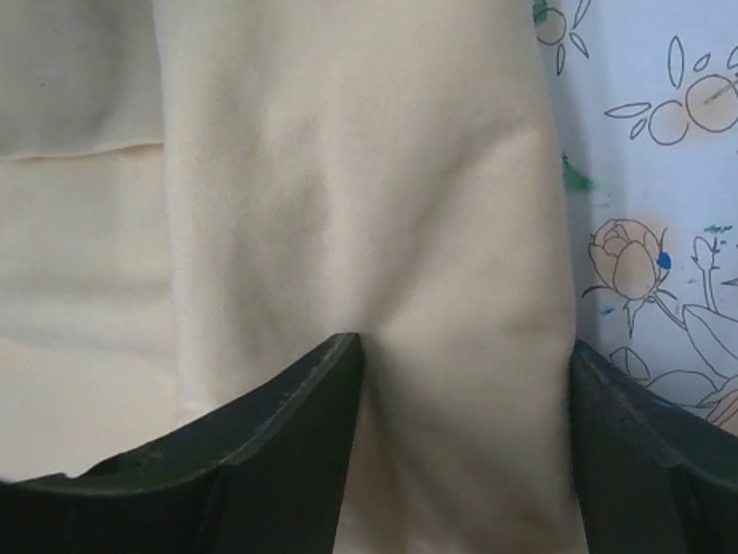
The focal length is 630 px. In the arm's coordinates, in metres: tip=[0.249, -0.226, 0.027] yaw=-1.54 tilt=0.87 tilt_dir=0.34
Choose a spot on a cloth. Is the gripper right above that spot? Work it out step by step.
Cloth: at (258, 117)
Where the gripper would land: (458, 350)
Error right in the picture ≈ -0.046 m
Error up in the picture ≈ 0.055 m
Picture right, in the arm's axes = (cos(yaw), sin(yaw)) = (cos(-1.54), sin(-1.54)) = (0.031, -1.000)
Picture up, in the arm's axes = (-sin(yaw), cos(yaw)) = (1.000, 0.031)
Move = error right × picture right + error up × picture up = -0.046 × (0.031, -1.000) + 0.055 × (1.000, 0.031) = (0.054, 0.048) m
Goal = tip + move = (0.249, -0.226) + (0.054, 0.048) = (0.303, -0.178) m
Length of the move = √(0.054² + 0.048²) = 0.072 m
Lined up (within 0.02 m)? 0.072 ≥ 0.02, so no
